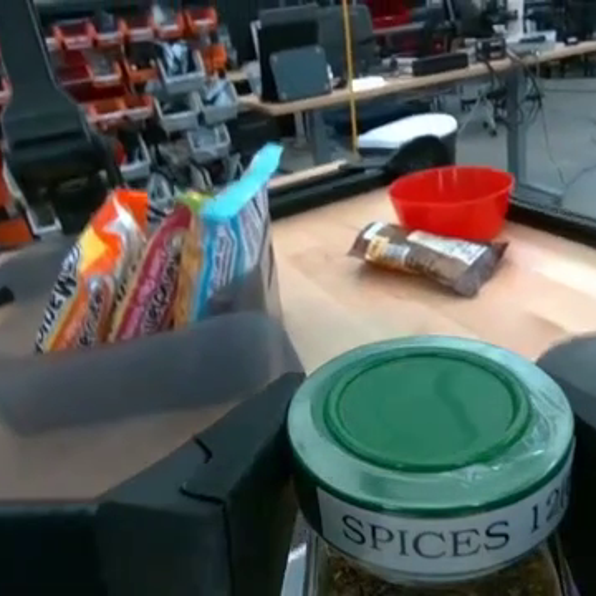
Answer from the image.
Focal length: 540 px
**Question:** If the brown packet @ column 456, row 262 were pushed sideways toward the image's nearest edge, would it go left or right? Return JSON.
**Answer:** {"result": "right"}

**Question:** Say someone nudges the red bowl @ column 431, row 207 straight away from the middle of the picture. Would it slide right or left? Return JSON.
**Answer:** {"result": "right"}

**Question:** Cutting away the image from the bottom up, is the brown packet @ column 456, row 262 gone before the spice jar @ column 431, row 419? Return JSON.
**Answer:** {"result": "no"}

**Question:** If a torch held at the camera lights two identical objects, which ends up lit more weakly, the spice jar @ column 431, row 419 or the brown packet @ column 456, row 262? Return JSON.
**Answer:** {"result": "the brown packet"}

